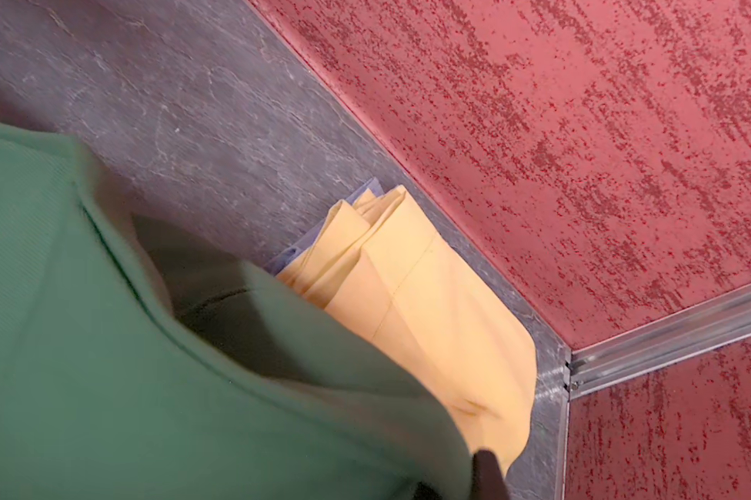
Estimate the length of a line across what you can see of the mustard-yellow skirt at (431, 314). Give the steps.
Physical size ≈ 19.8 cm
Endpoints: (325, 219), (532, 405)
Size in pixels = √((532 - 325)² + (405 - 219)²) = 278 px
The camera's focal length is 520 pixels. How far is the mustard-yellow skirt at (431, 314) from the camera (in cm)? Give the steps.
Depth = focal length × physical size / size in pixels = 520 × 19.8 / 278 = 37.0 cm
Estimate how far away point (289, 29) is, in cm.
50.3
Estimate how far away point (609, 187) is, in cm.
50.8
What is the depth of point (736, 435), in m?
0.474
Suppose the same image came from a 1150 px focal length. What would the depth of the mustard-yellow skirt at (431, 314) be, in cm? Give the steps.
Depth = focal length × physical size / size in pixels = 1150 × 19.8 / 278 = 81.9 cm
